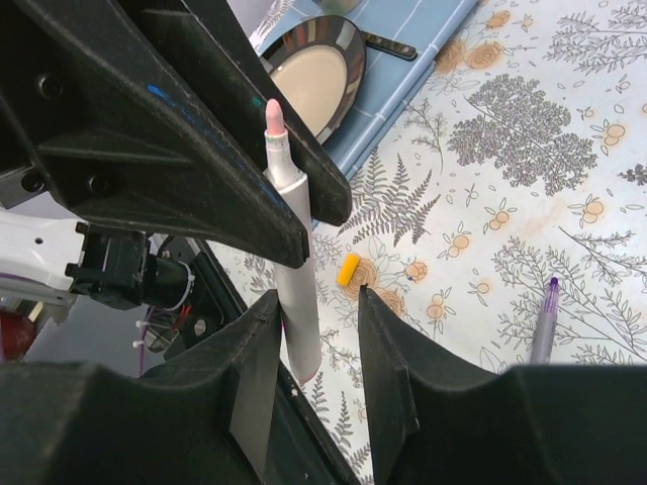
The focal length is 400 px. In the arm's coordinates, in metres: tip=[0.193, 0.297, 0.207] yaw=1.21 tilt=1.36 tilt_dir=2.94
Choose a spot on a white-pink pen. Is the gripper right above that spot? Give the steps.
White-pink pen: at (295, 283)
Where the gripper would land: (320, 297)
Gap right in the image ≈ 0.010 m (as if seen from straight overhead; perspective puts the point's pixel left of the landing spot)
Gap up in the image ≈ -0.004 m
Image right, in the arm's axes = (cos(yaw), sin(yaw)) = (cos(1.21), sin(1.21)) = (0.353, 0.936)
Image up, in the arm's axes = (-sin(yaw), cos(yaw)) = (-0.936, 0.353)
Move = gap right * image right + gap up * image up = 0.010 * (0.353, 0.936) + (-0.004) * (-0.936, 0.353) = (0.007, 0.008) m
Goal = tip + move = (0.193, 0.297) + (0.007, 0.008) = (0.200, 0.305) m
Length of the move = sqrt(0.007^2 + 0.008^2) = 0.011 m
Lined up (within 0.02 m)? 0.011 < 0.02, so yes
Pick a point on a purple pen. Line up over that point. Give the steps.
Purple pen: at (544, 332)
Where the gripper would land: (320, 297)
Gap right in the image ≈ 0.050 m
Gap up in the image ≈ 0.015 m (as if seen from straight overhead; perspective puts the point's pixel below the landing spot)
Image right, in the arm's axes = (cos(yaw), sin(yaw)) = (cos(1.21), sin(1.21)) = (0.353, 0.936)
Image up, in the arm's axes = (-sin(yaw), cos(yaw)) = (-0.936, 0.353)
Move = gap right * image right + gap up * image up = 0.050 * (0.353, 0.936) + 0.015 * (-0.936, 0.353) = (0.004, 0.052) m
Goal = tip + move = (0.193, 0.297) + (0.004, 0.052) = (0.197, 0.349) m
Length of the move = sqrt(0.004^2 + 0.052^2) = 0.052 m
Lined up already (within 0.02 m)? 0.052 >= 0.02, so no
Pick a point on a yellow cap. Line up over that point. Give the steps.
Yellow cap: at (349, 267)
Where the gripper would land: (320, 297)
Gap right in the image ≈ -0.099 m (as if seen from straight overhead; perspective puts the point's pixel right of the landing spot)
Gap up in the image ≈ 0.095 m
Image right, in the arm's axes = (cos(yaw), sin(yaw)) = (cos(1.21), sin(1.21)) = (0.353, 0.936)
Image up, in the arm's axes = (-sin(yaw), cos(yaw)) = (-0.936, 0.353)
Move = gap right * image right + gap up * image up = -0.099 * (0.353, 0.936) + 0.095 * (-0.936, 0.353) = (-0.124, -0.059) m
Goal = tip + move = (0.193, 0.297) + (-0.124, -0.059) = (0.069, 0.238) m
Length of the move = sqrt((-0.124)^2 + (-0.059)^2) = 0.137 m
Lined up already (within 0.02 m)? 0.137 >= 0.02, so no
